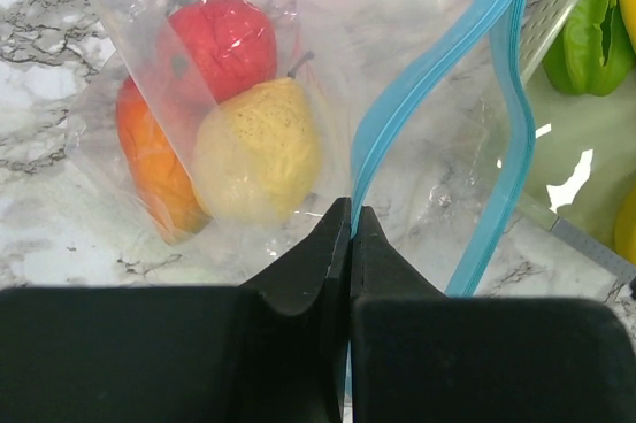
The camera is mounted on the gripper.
| the red fruit at pixel x=225, y=33_width | 2.6 in. |
| estimated depth of the bagged food at pixel x=284, y=16 | 12.5 in. |
| est. distance the bagged food at pixel x=284, y=16 to the red fruit at pixel x=225, y=33 | 3.2 in. |
